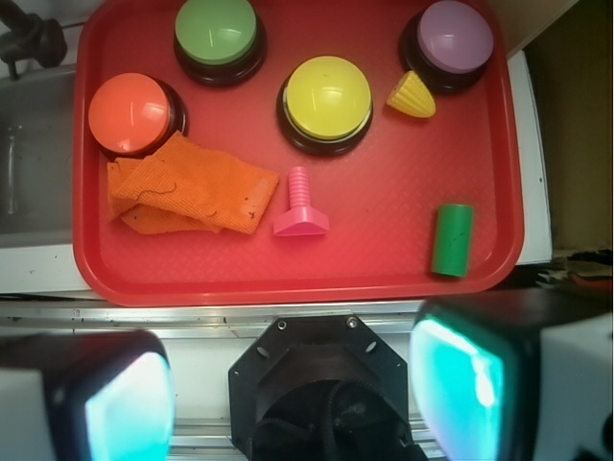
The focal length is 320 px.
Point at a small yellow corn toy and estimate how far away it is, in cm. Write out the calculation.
Location: (412, 96)
Endpoints: (405, 114), (425, 86)
Size in the image = √((425 - 405)² + (114 - 86)²) = 34 px
Real size ≈ 3.0 cm
Depth = focal length × real size / size in the image = 320 × 3.0 / 34 = 28.2 cm
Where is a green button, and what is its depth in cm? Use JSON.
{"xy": [218, 36], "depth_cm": 27.9}
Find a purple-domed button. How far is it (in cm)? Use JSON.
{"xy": [448, 40], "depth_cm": 27.6}
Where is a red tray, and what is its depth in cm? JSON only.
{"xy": [384, 260], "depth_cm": 30.6}
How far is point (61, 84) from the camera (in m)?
0.318
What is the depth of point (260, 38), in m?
0.294
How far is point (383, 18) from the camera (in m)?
0.315
